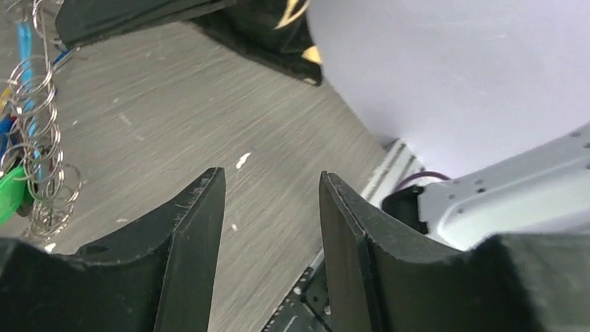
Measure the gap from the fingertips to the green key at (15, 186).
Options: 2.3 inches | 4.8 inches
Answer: 4.8 inches
